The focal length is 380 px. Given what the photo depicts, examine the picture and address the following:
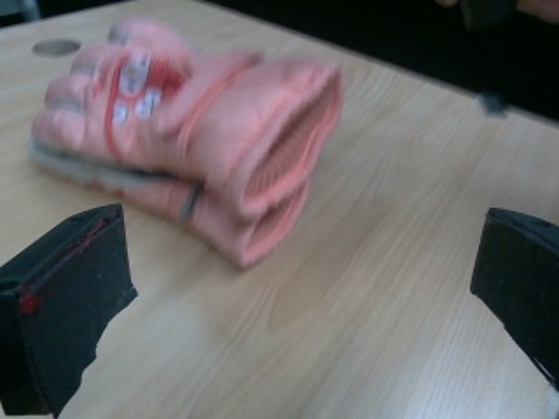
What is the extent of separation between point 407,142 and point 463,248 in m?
0.125

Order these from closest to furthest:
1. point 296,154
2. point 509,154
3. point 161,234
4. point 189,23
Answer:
point 296,154, point 161,234, point 509,154, point 189,23

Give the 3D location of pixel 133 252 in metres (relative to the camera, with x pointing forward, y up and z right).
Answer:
(0.223, -0.025, -0.087)

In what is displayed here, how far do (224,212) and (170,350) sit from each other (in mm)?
75

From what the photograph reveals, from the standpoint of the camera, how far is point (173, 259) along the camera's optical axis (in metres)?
0.222

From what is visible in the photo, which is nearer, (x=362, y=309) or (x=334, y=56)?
(x=362, y=309)

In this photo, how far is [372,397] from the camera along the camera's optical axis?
0.179 m

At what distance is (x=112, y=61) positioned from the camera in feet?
0.700

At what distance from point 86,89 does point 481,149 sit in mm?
325

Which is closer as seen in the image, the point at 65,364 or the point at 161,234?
the point at 65,364

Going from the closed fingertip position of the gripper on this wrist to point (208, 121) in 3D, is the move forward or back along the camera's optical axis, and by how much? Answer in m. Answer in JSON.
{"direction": "forward", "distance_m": 0.071}

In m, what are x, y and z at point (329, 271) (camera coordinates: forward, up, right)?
(0.229, -0.037, 0.030)

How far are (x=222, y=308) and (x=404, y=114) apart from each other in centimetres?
28.0

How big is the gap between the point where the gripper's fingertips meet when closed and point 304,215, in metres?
0.148

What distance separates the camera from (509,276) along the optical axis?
84 millimetres

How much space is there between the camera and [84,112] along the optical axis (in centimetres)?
21.8

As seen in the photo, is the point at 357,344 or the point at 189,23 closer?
the point at 357,344

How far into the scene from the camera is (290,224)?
0.246 meters

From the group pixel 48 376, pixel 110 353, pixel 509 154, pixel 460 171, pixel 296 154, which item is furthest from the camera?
pixel 509 154

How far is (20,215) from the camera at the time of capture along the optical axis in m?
0.232

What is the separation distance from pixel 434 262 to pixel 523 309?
17.0 cm

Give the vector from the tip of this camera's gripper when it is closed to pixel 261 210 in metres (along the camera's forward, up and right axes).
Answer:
(0.083, 0.007, -0.015)

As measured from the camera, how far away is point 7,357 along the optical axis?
0.059 m

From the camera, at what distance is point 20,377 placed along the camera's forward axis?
0.060 m

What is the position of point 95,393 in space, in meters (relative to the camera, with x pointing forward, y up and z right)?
(0.164, -0.082, -0.082)

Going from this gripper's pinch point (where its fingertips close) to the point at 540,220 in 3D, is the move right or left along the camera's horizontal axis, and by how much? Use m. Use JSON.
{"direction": "right", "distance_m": 0.052}

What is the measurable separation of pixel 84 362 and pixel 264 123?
135 millimetres
